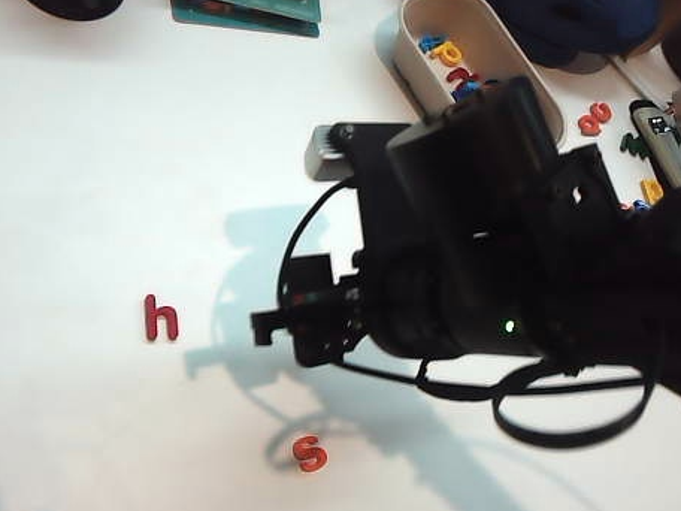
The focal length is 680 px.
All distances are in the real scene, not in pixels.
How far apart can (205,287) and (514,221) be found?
28.5cm

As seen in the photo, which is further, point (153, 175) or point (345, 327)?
point (153, 175)

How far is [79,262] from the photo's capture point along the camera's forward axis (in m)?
0.455

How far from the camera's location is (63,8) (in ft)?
1.729

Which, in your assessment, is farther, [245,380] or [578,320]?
[245,380]

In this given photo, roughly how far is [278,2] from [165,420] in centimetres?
36.9

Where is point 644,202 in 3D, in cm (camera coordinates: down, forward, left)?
(-5.3, 69.4, -30.8)

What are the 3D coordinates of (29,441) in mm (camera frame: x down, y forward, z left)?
(110, 399, 185)

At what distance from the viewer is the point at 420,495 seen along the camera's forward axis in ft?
1.553

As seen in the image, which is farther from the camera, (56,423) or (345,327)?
(56,423)

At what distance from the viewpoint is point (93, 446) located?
0.410m

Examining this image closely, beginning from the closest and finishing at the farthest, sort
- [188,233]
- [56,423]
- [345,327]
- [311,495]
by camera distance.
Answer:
[345,327], [56,423], [311,495], [188,233]

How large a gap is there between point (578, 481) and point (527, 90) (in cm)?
38.4

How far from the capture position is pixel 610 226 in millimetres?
258

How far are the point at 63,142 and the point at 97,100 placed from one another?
0.045 m

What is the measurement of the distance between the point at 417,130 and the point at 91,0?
37.6 centimetres

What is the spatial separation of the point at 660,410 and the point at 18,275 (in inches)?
20.64

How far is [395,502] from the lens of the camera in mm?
464

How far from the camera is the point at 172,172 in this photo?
0.509m

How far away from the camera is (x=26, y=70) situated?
0.500 m

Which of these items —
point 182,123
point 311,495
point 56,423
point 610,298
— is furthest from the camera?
point 182,123

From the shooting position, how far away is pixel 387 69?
2.089ft

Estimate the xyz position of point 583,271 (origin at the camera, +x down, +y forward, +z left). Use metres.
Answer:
(0.006, 0.246, -0.088)
